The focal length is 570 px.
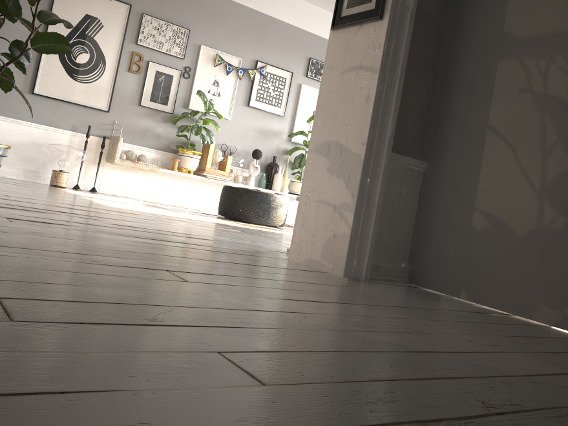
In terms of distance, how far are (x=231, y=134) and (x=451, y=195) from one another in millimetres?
4805

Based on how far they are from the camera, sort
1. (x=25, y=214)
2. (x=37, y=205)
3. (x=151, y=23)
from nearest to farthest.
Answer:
(x=25, y=214) < (x=37, y=205) < (x=151, y=23)

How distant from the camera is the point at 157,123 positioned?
658 centimetres

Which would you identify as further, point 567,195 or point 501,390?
point 567,195

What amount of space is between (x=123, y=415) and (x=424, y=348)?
870 mm

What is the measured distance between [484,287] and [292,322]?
1354 mm

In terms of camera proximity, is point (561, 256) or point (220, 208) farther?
point (220, 208)

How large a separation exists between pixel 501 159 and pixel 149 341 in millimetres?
1927

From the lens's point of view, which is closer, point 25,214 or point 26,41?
point 26,41

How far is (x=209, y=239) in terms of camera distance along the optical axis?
3146mm

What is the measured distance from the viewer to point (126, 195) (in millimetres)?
6471

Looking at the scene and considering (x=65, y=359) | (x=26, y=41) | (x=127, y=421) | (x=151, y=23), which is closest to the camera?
(x=127, y=421)

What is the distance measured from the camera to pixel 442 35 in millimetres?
2792

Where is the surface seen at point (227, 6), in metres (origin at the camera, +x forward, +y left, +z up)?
(6.89, 0.70, 2.55)

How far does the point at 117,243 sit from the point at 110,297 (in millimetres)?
992

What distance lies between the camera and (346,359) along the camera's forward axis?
114 centimetres

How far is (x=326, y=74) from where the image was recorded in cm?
283

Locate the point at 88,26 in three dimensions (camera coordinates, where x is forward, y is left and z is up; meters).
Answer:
(5.97, 2.10, 1.99)

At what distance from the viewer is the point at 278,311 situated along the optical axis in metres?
1.49

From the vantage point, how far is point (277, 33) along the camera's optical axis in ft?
24.1

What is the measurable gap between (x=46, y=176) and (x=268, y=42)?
3.22 metres

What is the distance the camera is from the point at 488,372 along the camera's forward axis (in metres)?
1.26

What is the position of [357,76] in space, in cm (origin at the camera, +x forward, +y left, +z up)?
(264, -34, 64)
